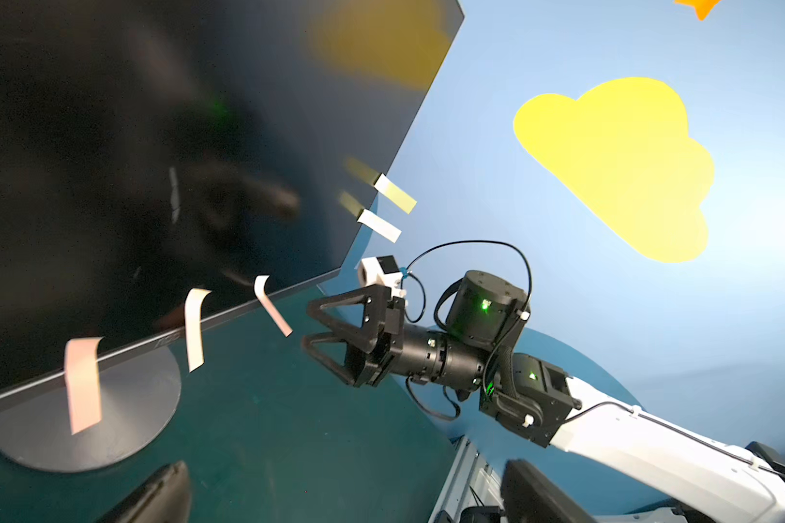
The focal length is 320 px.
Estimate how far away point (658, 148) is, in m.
0.505
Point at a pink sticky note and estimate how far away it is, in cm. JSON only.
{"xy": [81, 363], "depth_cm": 22.8}
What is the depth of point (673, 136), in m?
0.494
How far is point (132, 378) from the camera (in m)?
0.420
